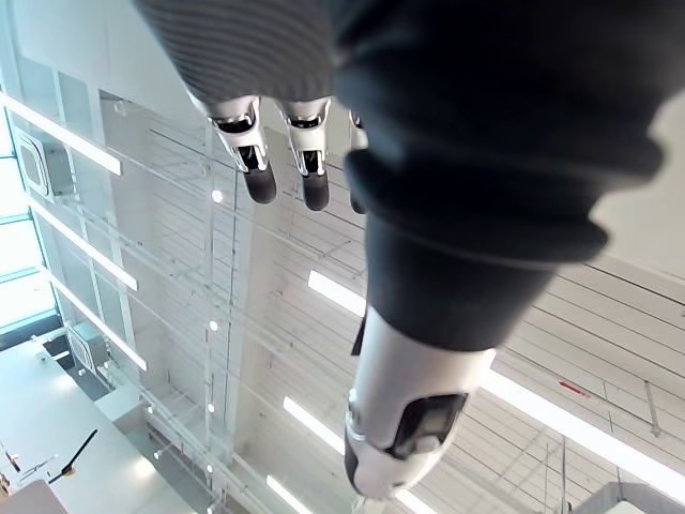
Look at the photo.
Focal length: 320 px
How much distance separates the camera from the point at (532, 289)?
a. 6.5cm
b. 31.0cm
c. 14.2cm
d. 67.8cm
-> a
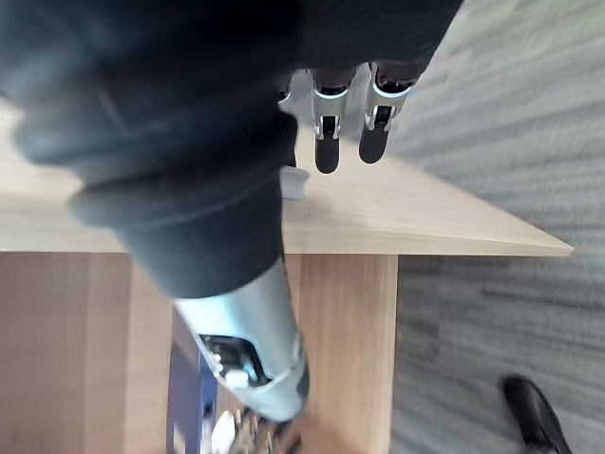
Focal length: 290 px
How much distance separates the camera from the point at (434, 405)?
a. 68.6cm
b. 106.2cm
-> a
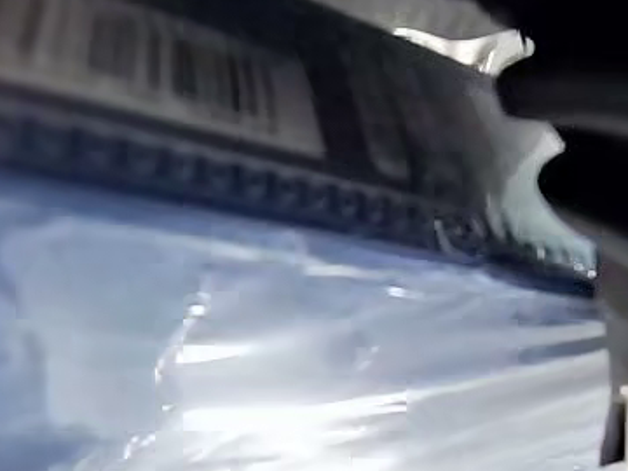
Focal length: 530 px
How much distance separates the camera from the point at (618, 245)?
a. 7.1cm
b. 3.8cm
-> a
